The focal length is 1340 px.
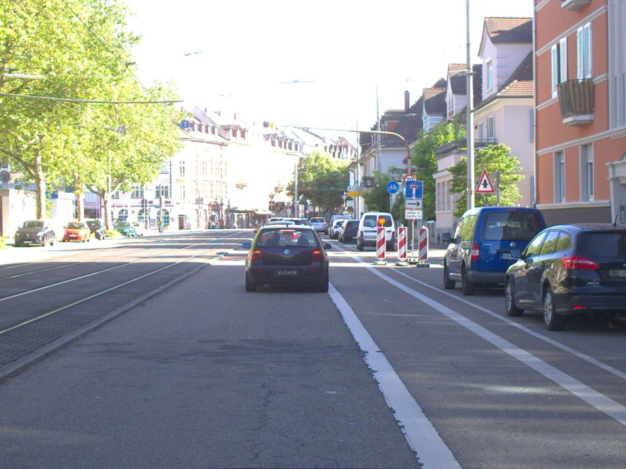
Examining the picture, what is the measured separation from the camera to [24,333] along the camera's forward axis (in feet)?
53.5

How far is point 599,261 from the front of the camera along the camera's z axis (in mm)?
17891

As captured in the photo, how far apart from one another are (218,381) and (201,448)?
3.54 metres

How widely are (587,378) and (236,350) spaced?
4.21m

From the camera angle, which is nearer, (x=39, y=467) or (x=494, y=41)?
(x=39, y=467)

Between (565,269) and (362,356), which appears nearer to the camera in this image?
(362,356)

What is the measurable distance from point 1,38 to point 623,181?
98.8 feet

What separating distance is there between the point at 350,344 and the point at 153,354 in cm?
264

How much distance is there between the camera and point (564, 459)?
863 centimetres

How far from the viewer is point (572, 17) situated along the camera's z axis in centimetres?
3866

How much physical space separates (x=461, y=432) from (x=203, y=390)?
2.98 meters

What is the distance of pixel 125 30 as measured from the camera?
69390 mm

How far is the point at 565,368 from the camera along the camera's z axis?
1414 cm

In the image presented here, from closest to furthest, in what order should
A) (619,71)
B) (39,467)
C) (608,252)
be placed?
(39,467) < (608,252) < (619,71)

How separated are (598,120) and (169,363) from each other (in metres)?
23.0

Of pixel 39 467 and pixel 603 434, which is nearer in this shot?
pixel 39 467

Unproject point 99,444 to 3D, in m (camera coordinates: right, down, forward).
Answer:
(-1.43, 1.41, 8.98)

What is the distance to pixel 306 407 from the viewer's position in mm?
10821

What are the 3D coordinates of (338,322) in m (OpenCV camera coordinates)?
(0.37, 1.27, 19.57)

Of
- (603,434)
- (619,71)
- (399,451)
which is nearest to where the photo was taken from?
(399,451)

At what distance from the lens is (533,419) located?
414 inches

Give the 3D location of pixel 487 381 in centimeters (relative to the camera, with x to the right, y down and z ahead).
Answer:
(167, 140, 1289)

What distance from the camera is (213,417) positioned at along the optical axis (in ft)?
33.6
